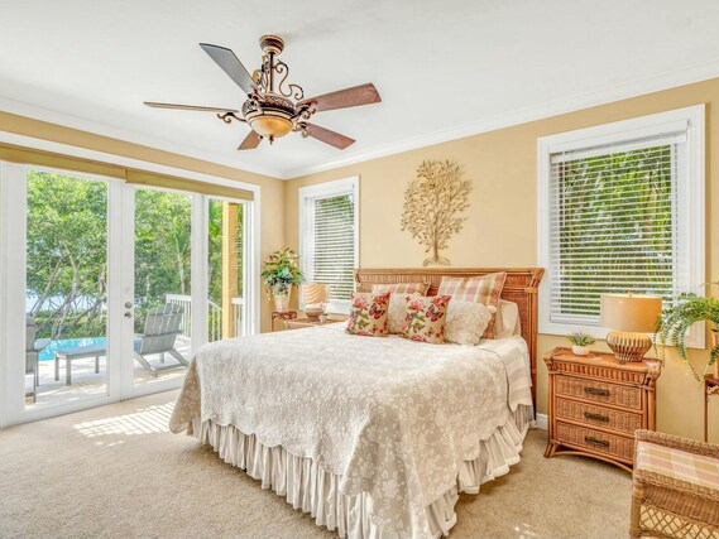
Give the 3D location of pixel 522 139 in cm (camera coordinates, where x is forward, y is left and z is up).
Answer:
(344, -148, 118)

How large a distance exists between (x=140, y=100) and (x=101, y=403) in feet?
9.71

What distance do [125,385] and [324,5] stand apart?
13.2ft

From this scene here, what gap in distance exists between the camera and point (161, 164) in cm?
427

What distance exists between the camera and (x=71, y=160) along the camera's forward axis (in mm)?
3592

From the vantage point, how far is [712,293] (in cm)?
261

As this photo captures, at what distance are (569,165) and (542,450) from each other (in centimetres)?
233

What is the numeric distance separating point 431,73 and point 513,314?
2086mm

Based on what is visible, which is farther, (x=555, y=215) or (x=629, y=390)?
(x=555, y=215)

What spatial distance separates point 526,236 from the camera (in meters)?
3.41

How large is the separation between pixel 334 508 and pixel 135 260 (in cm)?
340

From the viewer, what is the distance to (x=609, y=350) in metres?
3.00

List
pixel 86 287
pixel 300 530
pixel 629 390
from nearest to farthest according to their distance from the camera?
1. pixel 300 530
2. pixel 629 390
3. pixel 86 287

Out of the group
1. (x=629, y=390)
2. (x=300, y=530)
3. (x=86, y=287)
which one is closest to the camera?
(x=300, y=530)

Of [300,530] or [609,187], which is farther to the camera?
[609,187]

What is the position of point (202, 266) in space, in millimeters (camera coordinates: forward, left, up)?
(4642, 1908, 31)

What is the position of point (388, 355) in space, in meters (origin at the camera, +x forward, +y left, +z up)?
(2.51, -0.19, -0.57)

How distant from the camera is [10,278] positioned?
130 inches

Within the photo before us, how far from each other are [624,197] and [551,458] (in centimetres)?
208

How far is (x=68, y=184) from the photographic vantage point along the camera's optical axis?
12.1ft

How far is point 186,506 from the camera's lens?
219cm

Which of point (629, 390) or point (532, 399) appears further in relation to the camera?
point (532, 399)

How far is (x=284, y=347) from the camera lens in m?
2.68
